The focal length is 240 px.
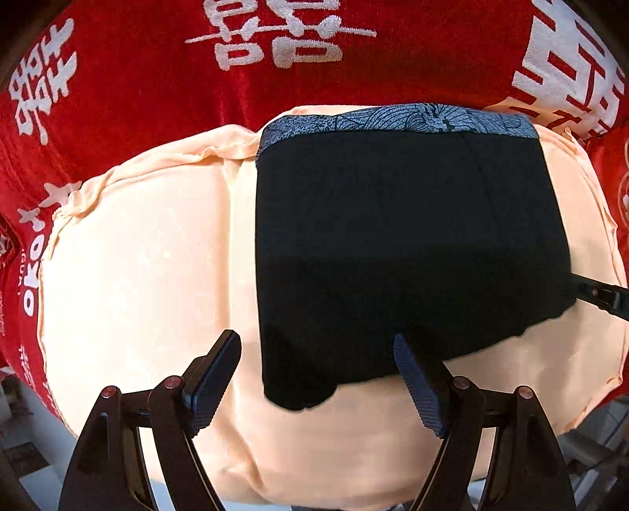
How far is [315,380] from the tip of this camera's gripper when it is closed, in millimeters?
32

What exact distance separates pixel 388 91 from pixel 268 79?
0.139 m

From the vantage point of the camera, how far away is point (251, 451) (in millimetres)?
203

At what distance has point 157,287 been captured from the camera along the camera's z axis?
236 millimetres

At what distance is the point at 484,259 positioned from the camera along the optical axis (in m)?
0.135

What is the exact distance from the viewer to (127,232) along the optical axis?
25.0 centimetres

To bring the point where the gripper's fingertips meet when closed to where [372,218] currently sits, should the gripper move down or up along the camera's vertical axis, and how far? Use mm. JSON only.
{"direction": "up", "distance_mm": 69}

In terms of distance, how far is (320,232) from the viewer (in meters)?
0.150

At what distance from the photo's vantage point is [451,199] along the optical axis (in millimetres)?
145

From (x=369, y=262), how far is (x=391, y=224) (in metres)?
0.030

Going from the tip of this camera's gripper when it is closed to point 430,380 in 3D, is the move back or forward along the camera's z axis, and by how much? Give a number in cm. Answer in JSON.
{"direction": "back", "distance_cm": 5.7}

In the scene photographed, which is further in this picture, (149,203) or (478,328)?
(149,203)

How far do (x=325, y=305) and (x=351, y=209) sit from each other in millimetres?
63

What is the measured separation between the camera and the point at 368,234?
0.483 ft

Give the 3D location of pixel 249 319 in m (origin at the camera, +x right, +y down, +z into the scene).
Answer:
(-0.062, 0.046, 0.228)

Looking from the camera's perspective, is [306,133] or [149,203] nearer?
[306,133]

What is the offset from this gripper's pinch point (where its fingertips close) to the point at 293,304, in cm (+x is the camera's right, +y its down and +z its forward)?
(-1.2, -1.5, 1.5)

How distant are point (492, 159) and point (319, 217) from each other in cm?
15.8

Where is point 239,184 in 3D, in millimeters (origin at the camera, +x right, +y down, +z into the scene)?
(-86, -103, 261)

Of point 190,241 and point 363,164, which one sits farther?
point 190,241

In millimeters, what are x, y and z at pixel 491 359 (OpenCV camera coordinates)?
(181, 88, 186)

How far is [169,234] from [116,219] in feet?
0.377

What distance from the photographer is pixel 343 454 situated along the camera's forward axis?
19.2cm

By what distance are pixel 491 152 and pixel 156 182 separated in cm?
38.1

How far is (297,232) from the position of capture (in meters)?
0.153
